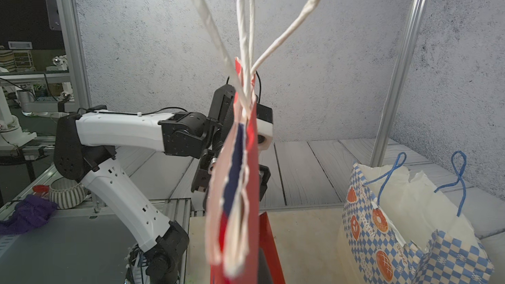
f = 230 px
You're looking through the wrist camera. How would you move to aim straight at the bag at 422,261? A rough figure will do. Reply in plain English.
=> Relative to where the gripper currently aims, the bag at 422,261 lies 28cm right and 27cm down.
If the end effector travels 30cm straight along where it's pointed, does it stop short of the bag at 422,261?
=> nope
